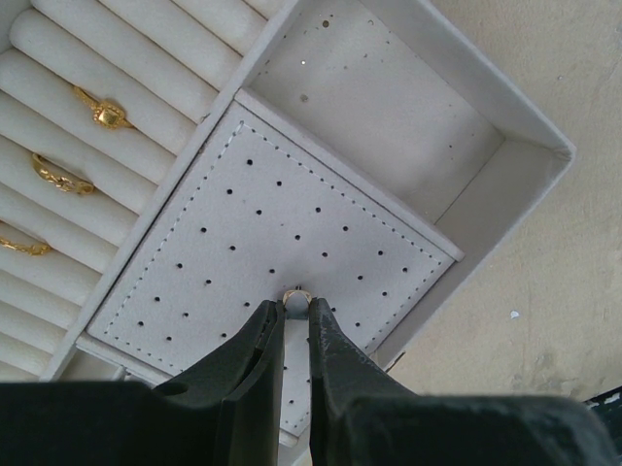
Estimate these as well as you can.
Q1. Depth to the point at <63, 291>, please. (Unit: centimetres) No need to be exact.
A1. 15

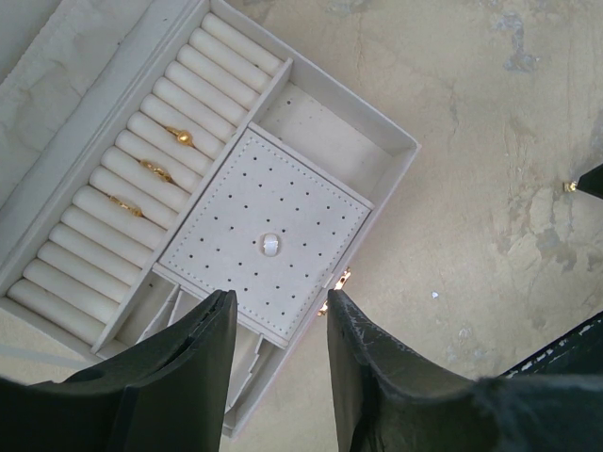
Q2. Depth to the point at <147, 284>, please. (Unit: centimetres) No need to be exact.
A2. 25

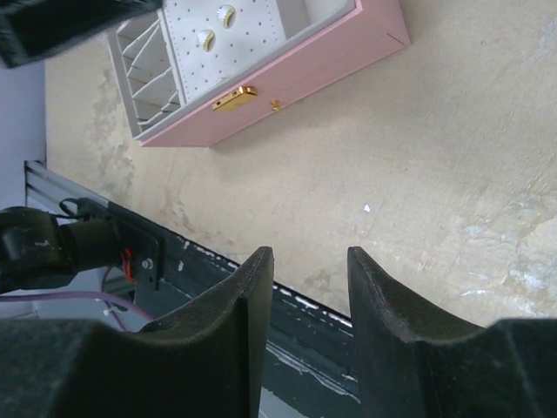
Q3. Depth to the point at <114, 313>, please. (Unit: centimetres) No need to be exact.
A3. 56

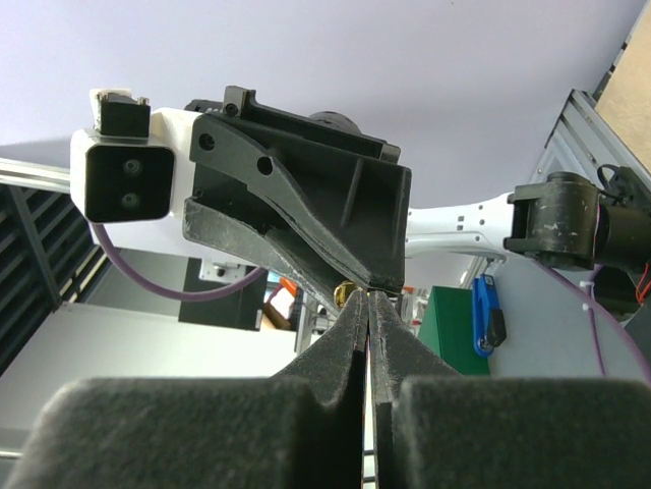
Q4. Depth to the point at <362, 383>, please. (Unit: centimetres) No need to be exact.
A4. 7

